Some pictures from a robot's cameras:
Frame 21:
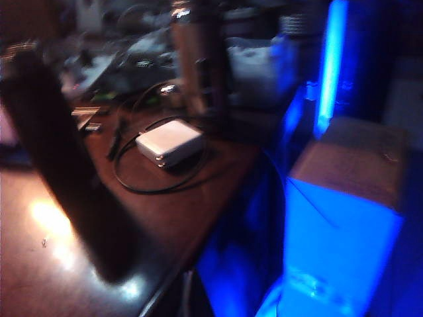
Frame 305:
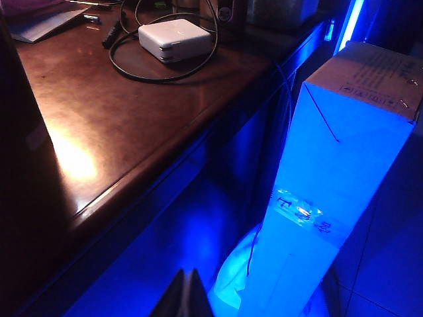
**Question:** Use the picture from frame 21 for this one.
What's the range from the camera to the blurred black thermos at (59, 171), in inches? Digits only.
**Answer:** 14.6

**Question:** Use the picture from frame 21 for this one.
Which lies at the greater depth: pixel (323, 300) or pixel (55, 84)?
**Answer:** pixel (323, 300)

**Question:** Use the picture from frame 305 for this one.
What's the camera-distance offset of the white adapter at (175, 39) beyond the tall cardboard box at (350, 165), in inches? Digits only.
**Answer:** 2.4

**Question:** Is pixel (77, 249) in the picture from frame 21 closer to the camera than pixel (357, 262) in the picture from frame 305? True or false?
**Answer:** true

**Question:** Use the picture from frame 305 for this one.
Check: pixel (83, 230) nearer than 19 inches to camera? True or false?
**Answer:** true

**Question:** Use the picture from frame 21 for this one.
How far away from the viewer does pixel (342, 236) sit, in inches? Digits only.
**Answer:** 14.1

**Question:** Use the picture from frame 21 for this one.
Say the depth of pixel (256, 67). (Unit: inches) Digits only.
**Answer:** 21.2

